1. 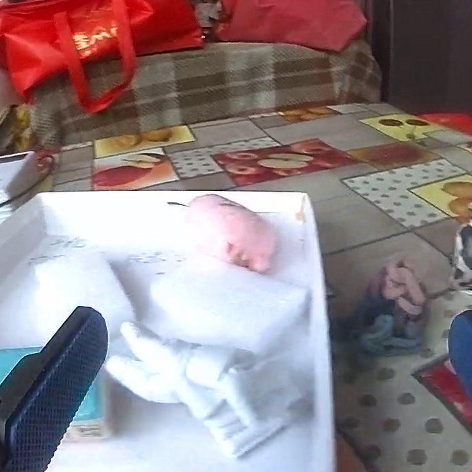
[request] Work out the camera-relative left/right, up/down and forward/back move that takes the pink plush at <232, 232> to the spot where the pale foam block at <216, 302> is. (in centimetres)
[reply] left: 0.5 cm, down: 3.7 cm and back: 4.1 cm
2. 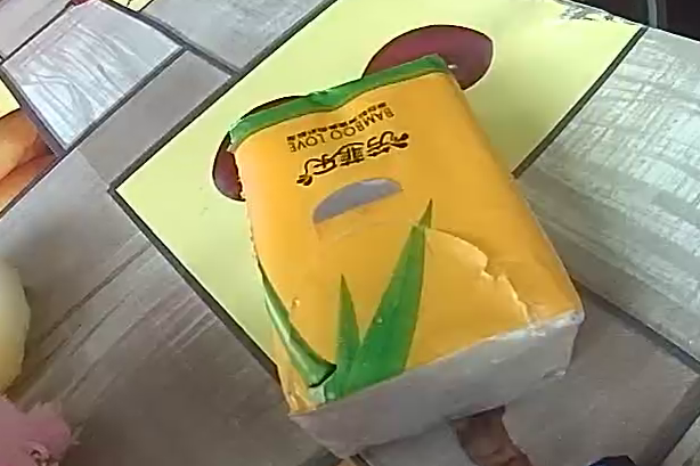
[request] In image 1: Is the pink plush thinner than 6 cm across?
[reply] yes
